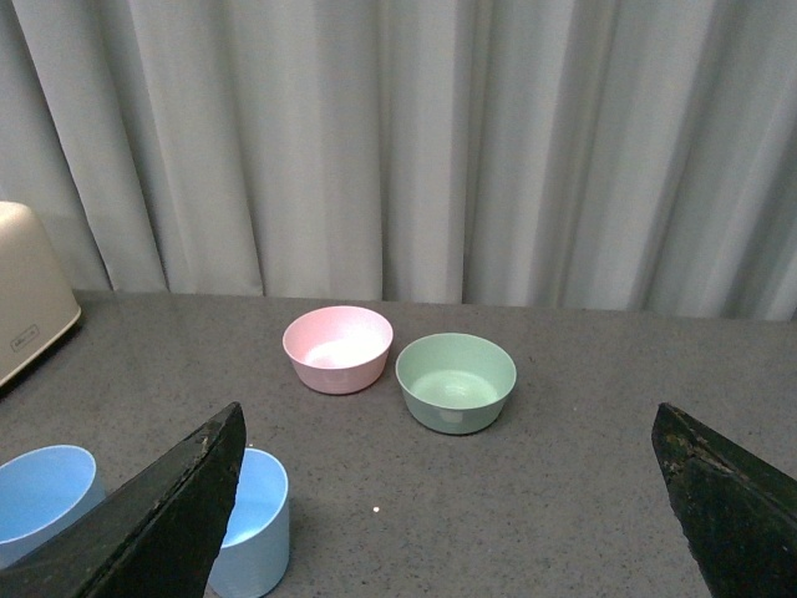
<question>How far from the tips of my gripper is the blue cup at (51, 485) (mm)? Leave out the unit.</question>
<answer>382</answer>
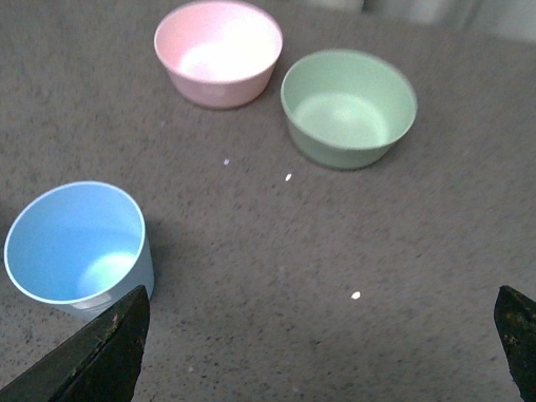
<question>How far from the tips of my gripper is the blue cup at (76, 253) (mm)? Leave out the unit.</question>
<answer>249</answer>
